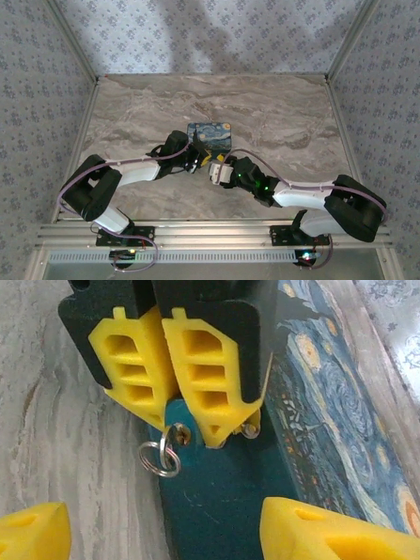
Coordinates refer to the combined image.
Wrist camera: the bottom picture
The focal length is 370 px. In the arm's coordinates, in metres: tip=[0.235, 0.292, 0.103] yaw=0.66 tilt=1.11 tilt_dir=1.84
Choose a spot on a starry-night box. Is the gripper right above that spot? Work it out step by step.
Starry-night box: pixel (330, 436)
Where the gripper would land: (40, 550)
Offset right in the image ~ 0.105 m
Offset up in the image ~ 0.047 m
Image right, in the arm's axes = (cos(yaw), sin(yaw)) = (cos(0.66), sin(0.66)) = (0.790, 0.613)
Image up, in the arm's axes = (-sin(yaw), cos(yaw)) = (-0.613, 0.790)
Move = offset right * image right + offset up * image up = 0.105 * (0.790, 0.613) + 0.047 * (-0.613, 0.790) = (0.054, 0.101) m
Target = tip + move = (0.235, 0.292) + (0.054, 0.101) = (0.289, 0.393) m
Distance to move = sqrt(0.054**2 + 0.101**2) = 0.115 m
Lined up (within 0.02 m)? 0.115 >= 0.02, so no
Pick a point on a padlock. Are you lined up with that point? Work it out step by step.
Padlock: pixel (182, 412)
Where the gripper would land: (40, 550)
Offset right in the image ~ 0.016 m
Offset up in the image ~ 0.038 m
Image right, in the arm's axes = (cos(yaw), sin(yaw)) = (cos(0.66), sin(0.66)) = (0.790, 0.613)
Image up, in the arm's axes = (-sin(yaw), cos(yaw)) = (-0.613, 0.790)
Move = offset right * image right + offset up * image up = 0.016 * (0.790, 0.613) + 0.038 * (-0.613, 0.790) = (-0.011, 0.040) m
Target = tip + move = (0.235, 0.292) + (-0.011, 0.040) = (0.224, 0.332) m
Distance to move = sqrt((-0.011)**2 + 0.040**2) = 0.041 m
Lined up (within 0.02 m)? 0.041 >= 0.02, so no
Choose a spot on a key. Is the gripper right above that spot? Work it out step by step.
Key: pixel (182, 431)
Where the gripper would land: (40, 550)
Offset right in the image ~ 0.023 m
Offset up in the image ~ 0.036 m
Image right, in the arm's axes = (cos(yaw), sin(yaw)) = (cos(0.66), sin(0.66)) = (0.790, 0.613)
Image up, in the arm's axes = (-sin(yaw), cos(yaw)) = (-0.613, 0.790)
Move = offset right * image right + offset up * image up = 0.023 * (0.790, 0.613) + 0.036 * (-0.613, 0.790) = (-0.004, 0.043) m
Target = tip + move = (0.235, 0.292) + (-0.004, 0.043) = (0.231, 0.335) m
Distance to move = sqrt((-0.004)**2 + 0.043**2) = 0.043 m
Lined up (within 0.02 m)? 0.043 >= 0.02, so no
